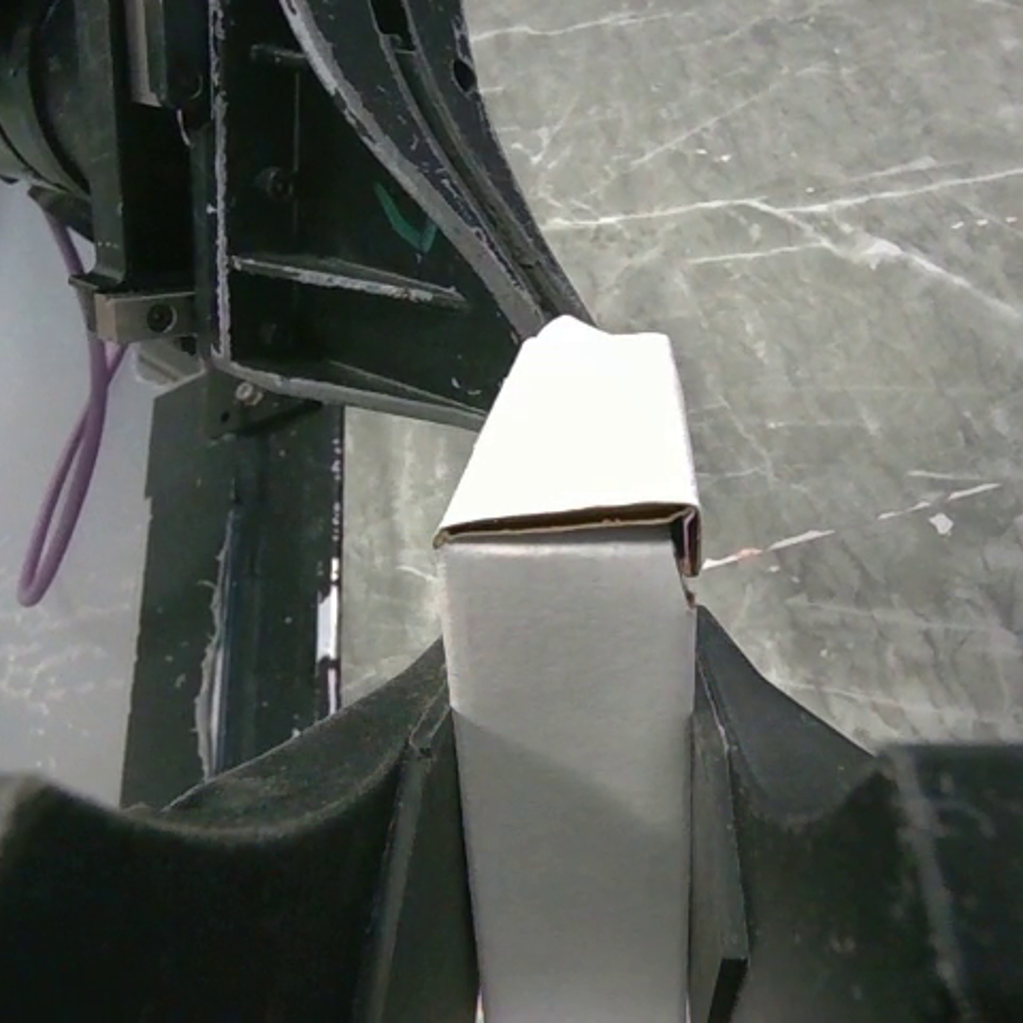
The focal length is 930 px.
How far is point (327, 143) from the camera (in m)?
0.18
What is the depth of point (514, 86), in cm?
50.5
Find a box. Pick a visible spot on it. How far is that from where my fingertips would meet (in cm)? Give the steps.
Where the fingertips would meet: pixel (594, 623), depth ≈ 14.9 cm
Box: pixel (572, 531), depth ≈ 8.9 cm
Forward = object depth - fingertip depth = 8.9 - 14.9 = -6.0 cm
Right of the fingertips ≈ 0.0 cm
Down from the fingertips ≈ -1.6 cm
Total distance = √(forward² + right² + down²) = √((-6.0)² + 0.0² + (-1.6)²) = 6.2 cm
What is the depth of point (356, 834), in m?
0.07
